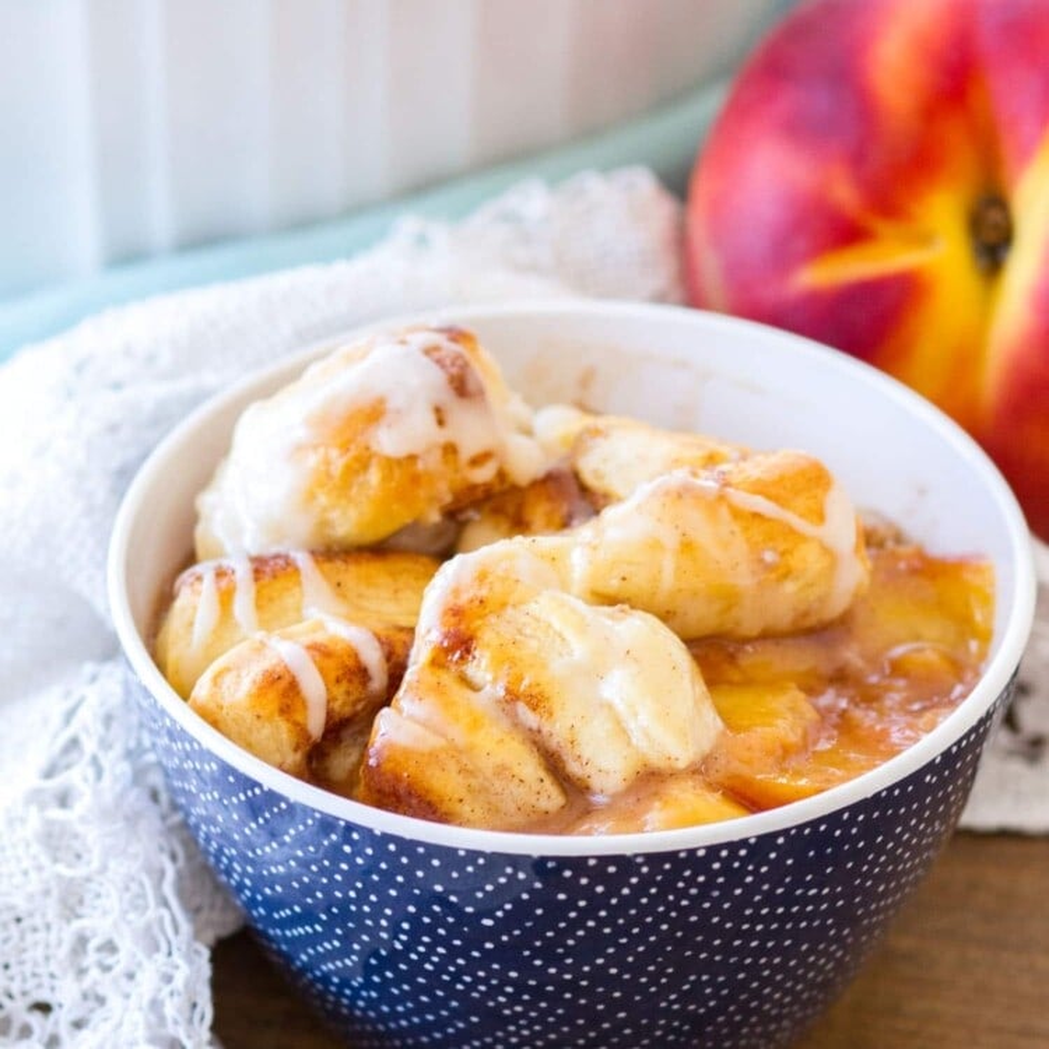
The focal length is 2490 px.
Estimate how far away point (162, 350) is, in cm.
42.4
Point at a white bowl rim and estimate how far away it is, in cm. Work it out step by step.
Position in the image: (597, 842)
Edge pixels: (115, 625), (1031, 611)
Apparent span = √((1031 − 115)² + (625 − 611)²) = 916 px
Real span ≈ 12.3 cm
Depth = focal length × real span ÷ apparent span = 2490 × 12.3 ÷ 916 = 33.4 cm
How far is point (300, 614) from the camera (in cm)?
35.7
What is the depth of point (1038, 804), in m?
0.425
